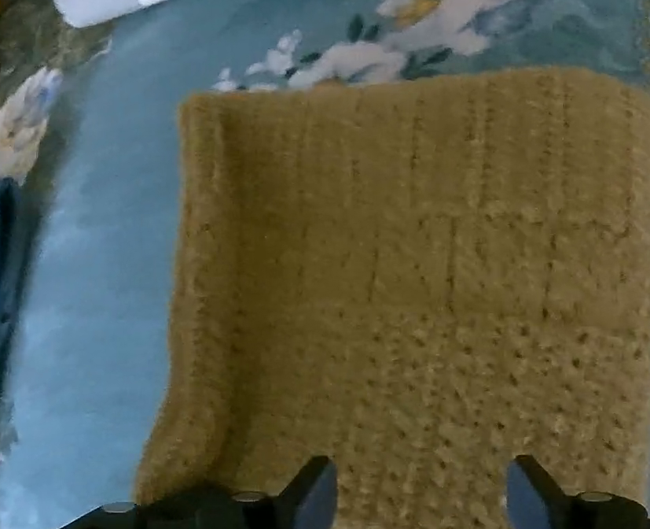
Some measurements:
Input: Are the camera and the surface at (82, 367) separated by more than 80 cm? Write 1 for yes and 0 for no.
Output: 0
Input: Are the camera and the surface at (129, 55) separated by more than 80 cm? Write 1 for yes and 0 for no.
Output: 0
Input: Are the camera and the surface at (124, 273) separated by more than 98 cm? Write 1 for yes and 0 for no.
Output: 0
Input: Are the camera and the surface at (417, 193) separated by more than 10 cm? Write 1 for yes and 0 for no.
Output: 1
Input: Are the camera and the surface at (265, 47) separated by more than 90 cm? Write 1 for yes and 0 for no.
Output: 0
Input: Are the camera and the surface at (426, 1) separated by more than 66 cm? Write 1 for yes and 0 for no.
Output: 0
